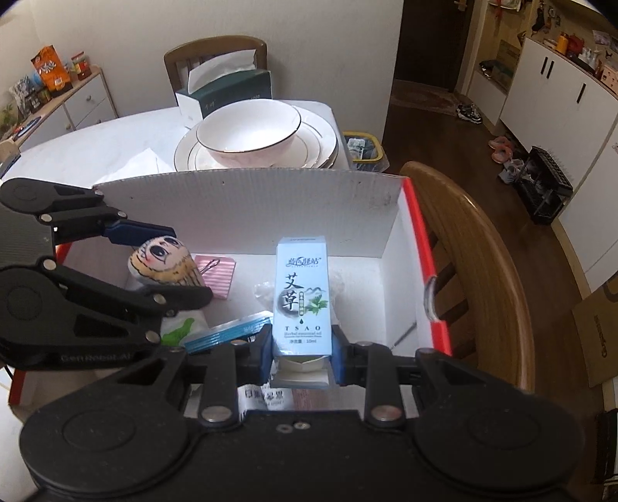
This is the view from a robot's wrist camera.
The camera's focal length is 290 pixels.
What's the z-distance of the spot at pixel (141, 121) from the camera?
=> 48.8 centimetres.
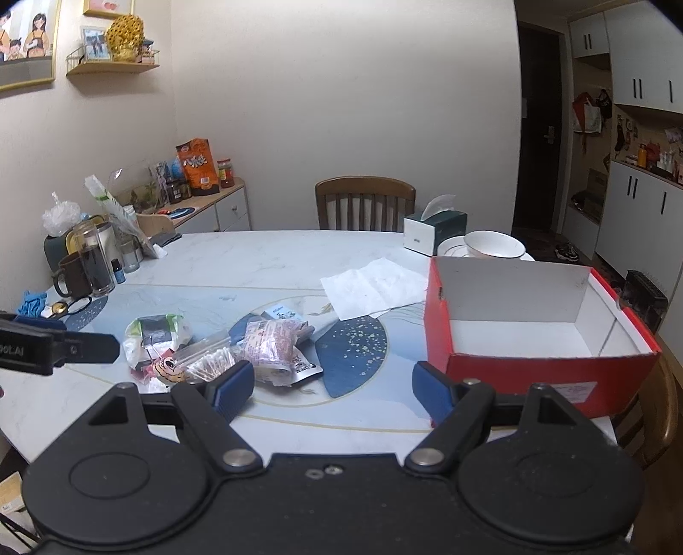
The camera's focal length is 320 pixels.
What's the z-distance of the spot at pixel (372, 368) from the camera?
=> 40.6 centimetres.
